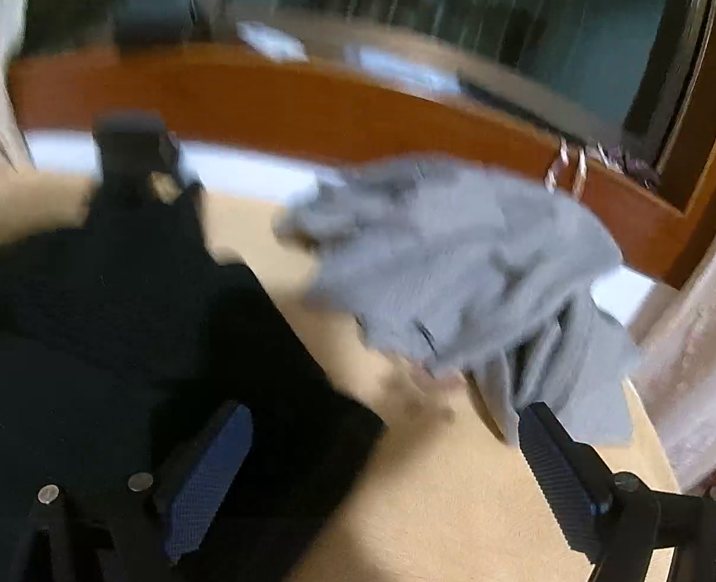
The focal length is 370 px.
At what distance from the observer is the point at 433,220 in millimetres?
231

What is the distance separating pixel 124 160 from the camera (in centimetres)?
36.4

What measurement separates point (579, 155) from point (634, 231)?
14.7cm

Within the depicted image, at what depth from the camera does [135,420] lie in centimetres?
15.5

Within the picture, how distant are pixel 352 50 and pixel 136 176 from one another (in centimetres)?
28.1

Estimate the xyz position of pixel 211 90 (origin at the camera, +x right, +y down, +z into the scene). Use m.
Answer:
(-0.164, -0.219, 0.338)

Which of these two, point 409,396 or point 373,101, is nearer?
point 409,396

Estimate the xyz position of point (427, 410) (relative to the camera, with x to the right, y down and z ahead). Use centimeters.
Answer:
(4.2, 7.4, 21.7)

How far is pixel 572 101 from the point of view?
0.394 m

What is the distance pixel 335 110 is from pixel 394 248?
0.202 metres

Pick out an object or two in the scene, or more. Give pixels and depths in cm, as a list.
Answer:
- crumpled grey garment [458,277]: 23.9 cm

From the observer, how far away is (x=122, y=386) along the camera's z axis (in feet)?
0.550

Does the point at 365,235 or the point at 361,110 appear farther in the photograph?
the point at 361,110

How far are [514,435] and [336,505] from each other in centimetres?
11.2

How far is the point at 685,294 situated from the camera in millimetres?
385

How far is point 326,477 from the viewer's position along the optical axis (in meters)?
0.161

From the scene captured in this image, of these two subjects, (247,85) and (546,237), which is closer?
(546,237)

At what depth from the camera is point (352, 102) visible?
0.344m
